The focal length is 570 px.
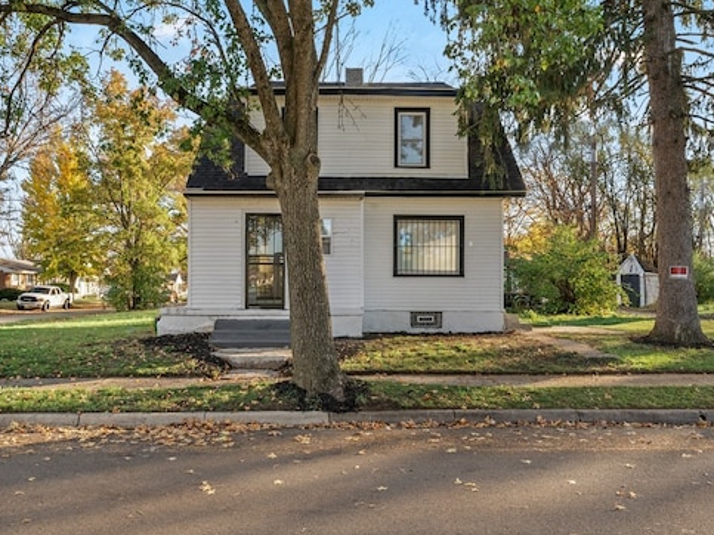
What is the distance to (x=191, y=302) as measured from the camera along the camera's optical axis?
42.4 ft

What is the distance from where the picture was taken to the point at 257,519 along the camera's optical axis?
13.3ft

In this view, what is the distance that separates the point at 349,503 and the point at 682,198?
10.5 meters

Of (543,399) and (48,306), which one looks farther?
(48,306)

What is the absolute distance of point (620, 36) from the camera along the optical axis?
446 inches

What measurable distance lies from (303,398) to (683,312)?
8581 millimetres

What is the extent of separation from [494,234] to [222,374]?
7.71 m

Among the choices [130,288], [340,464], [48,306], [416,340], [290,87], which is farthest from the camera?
[48,306]

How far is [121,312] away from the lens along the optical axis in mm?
26887

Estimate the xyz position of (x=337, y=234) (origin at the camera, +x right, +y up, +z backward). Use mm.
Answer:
(-459, 775, -13242)

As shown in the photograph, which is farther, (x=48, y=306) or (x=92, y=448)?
(x=48, y=306)

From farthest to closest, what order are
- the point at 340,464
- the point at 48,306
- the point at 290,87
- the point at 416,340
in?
1. the point at 48,306
2. the point at 416,340
3. the point at 290,87
4. the point at 340,464

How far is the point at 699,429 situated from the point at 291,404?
196 inches

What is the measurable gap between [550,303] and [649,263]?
1041 inches

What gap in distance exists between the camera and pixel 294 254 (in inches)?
301

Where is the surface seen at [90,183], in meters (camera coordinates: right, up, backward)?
(-13.88, 4.36, -29.12)

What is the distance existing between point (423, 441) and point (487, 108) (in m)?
7.45

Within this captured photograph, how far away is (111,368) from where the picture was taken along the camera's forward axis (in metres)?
9.51

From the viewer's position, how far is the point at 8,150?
94.3 ft

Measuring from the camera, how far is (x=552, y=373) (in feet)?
31.5

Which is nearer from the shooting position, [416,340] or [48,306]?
[416,340]

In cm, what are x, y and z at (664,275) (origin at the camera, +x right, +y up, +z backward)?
(635, -17, -1207)

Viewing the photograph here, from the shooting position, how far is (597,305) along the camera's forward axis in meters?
19.9
